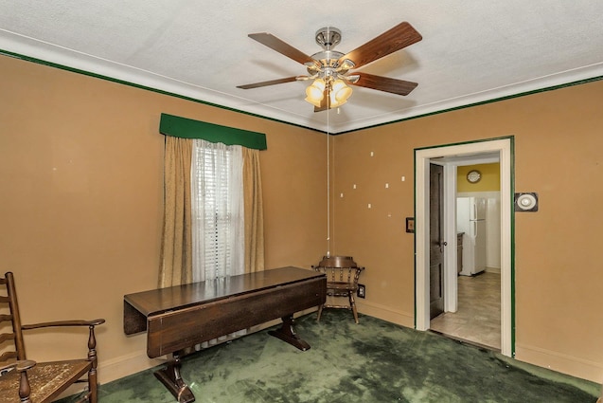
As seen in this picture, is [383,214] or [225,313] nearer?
[225,313]

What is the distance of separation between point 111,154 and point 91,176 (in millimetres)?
230

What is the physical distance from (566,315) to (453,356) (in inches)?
38.4

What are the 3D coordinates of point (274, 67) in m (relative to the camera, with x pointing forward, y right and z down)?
(2.34, -0.21, -1.03)

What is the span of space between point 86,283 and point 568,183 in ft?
12.9

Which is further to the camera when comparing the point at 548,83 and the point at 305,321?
the point at 305,321

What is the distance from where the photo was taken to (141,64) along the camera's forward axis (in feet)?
7.65

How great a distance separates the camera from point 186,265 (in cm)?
275

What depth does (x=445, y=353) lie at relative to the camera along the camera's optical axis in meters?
2.86

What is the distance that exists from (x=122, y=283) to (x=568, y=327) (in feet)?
12.1

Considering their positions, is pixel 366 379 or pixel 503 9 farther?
pixel 366 379

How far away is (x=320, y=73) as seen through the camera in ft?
5.94

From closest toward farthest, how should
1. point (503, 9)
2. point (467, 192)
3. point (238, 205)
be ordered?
point (503, 9)
point (238, 205)
point (467, 192)

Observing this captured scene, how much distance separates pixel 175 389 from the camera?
2.20 metres

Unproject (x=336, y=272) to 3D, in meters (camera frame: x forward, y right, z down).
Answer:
(4.07, 0.47, 0.96)

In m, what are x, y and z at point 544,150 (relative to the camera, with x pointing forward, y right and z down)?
(2.64, 2.12, -0.45)

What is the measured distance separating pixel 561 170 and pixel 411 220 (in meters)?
1.40

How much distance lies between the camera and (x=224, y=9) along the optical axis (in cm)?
166

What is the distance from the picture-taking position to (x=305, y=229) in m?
3.90

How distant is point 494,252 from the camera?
6381mm

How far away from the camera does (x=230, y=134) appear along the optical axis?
309cm

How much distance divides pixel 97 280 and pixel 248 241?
135cm

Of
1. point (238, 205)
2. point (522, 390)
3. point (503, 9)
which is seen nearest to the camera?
point (503, 9)
